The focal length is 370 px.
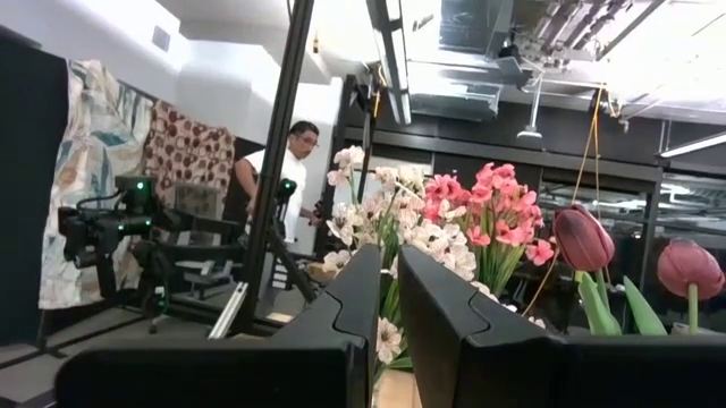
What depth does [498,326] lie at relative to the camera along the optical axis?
0.06 meters

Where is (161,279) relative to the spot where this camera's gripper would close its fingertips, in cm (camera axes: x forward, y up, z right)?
(73.5, -16.0, -46.6)

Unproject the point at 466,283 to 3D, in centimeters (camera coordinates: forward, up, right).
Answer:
(7.9, -1.8, 2.3)

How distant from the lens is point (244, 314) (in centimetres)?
78.6

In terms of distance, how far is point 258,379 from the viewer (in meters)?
0.04

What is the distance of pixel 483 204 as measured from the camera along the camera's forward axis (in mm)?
517

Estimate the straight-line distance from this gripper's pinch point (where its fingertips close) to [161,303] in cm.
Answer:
91.3

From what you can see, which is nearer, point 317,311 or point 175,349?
point 175,349

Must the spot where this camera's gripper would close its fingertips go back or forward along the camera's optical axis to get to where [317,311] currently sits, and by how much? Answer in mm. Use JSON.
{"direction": "back", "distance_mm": 42}

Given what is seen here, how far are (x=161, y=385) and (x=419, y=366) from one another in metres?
0.06

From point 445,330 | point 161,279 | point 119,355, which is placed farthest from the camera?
point 161,279

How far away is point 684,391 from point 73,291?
286.9cm

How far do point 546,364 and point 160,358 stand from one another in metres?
0.04

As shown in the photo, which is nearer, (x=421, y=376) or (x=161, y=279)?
(x=421, y=376)

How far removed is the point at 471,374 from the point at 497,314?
0.01 meters

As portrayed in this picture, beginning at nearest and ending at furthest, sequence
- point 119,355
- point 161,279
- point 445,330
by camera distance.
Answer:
point 119,355, point 445,330, point 161,279

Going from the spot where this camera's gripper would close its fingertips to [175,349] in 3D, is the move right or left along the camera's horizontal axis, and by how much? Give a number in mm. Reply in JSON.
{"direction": "left", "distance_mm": 29}

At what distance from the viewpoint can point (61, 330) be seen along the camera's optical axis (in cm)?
229.2

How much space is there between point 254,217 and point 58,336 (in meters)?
2.32

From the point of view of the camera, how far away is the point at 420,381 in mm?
85

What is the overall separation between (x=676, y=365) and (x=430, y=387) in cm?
5.0

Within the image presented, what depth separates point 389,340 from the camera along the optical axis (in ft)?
1.88

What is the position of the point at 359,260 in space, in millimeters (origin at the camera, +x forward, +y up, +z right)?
(94, -15, 0)

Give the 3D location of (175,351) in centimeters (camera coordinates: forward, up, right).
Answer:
(3.6, -1.5, -1.8)

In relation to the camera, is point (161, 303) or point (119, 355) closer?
point (119, 355)

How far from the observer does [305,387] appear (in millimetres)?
36

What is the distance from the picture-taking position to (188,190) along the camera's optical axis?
3.08 meters
